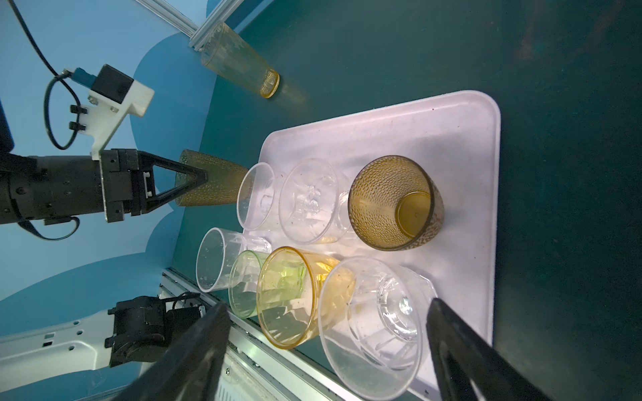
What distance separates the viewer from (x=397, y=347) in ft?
0.676

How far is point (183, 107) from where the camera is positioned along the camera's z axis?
2.380ft

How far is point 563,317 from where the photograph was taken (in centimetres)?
16.2

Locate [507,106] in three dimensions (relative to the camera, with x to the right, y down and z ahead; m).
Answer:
(0.175, -0.069, 0.213)

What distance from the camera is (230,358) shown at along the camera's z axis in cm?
38.9

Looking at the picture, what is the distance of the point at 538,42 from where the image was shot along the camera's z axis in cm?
20.9

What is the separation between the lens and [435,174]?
24.0 cm

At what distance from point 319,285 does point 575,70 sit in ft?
0.909

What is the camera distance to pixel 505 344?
0.585ft

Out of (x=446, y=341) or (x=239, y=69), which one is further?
(x=239, y=69)

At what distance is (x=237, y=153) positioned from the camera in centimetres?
55.1

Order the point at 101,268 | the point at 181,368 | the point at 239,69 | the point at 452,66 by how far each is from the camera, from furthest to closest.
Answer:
1. the point at 101,268
2. the point at 239,69
3. the point at 452,66
4. the point at 181,368

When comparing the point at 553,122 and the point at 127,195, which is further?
the point at 127,195

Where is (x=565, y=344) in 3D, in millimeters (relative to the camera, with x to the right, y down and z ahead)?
(171, 107, 159)

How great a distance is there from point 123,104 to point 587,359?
433 millimetres

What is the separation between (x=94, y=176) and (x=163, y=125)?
0.554 meters

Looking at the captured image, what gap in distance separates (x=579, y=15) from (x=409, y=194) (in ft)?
0.666
